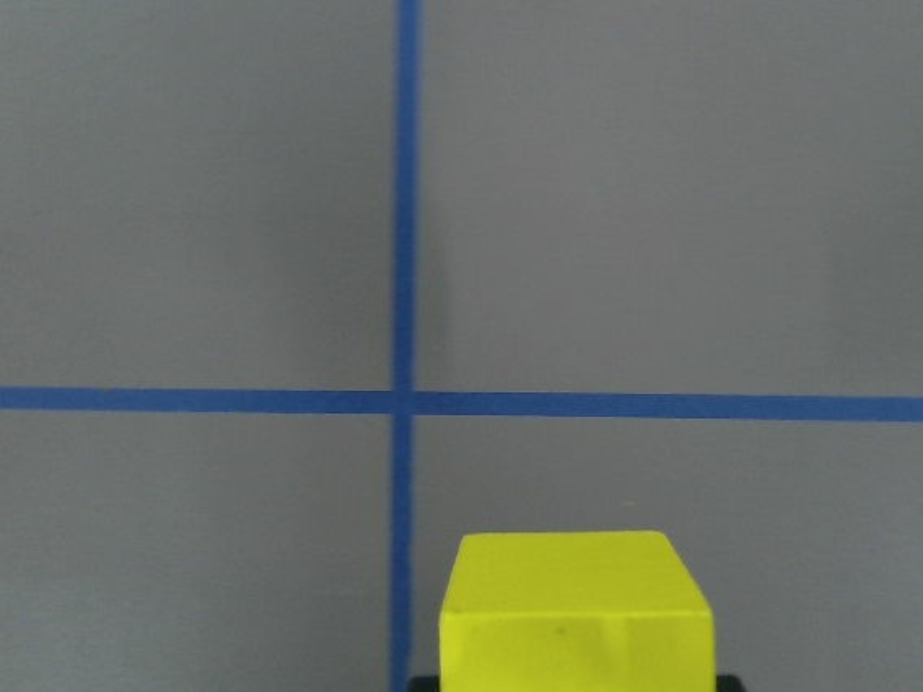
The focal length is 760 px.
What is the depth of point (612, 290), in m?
0.309
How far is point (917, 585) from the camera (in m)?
0.303
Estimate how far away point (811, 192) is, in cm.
30.0
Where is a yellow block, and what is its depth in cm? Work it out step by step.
Position in the image: (547, 611)
Opposite edges: (441, 611), (710, 611)
Size in pixels = 710 - 441 = 269 px
Actual size ~ 4.8 cm
Distance = focal length * actual size / size in pixels = 760 * 4.8 / 269 = 13.6 cm
